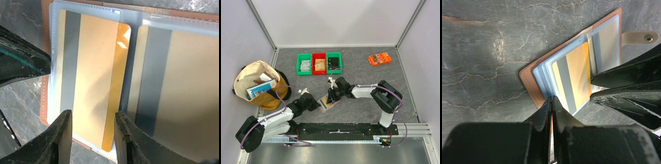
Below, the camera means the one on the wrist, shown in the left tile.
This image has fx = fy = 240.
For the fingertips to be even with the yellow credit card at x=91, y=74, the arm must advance 2.6 cm.
